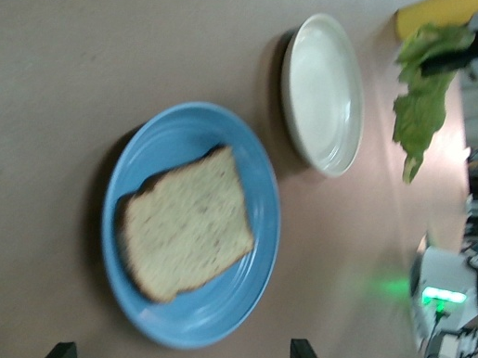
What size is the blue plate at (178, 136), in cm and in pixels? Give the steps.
True span ≈ 19.9 cm
Opposite edges: (191, 103), (191, 348)
Span in pixels = 348 − 103 = 245 px
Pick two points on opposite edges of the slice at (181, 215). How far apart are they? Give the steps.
True span ≈ 10.0 cm
Opposite edges: (163, 173), (210, 278)
Span in pixels = √((210 − 163)² + (278 − 173)²) = 115 px
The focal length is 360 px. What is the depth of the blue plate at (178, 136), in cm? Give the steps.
Depth = focal length × true span ÷ span in pixels = 360 × 19.9 ÷ 245 = 29.2 cm
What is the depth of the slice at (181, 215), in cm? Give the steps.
Depth = focal length × true span ÷ span in pixels = 360 × 10.0 ÷ 115 = 31.3 cm
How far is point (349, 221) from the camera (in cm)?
57.6
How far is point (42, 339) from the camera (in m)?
0.23
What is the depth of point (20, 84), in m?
0.22
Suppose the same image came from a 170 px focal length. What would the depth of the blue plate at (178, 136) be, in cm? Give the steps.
Depth = focal length × true span ÷ span in pixels = 170 × 19.9 ÷ 245 = 13.8 cm
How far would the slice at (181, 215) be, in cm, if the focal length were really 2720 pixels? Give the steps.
Depth = focal length × true span ÷ span in pixels = 2720 × 10.0 ÷ 115 = 236.5 cm
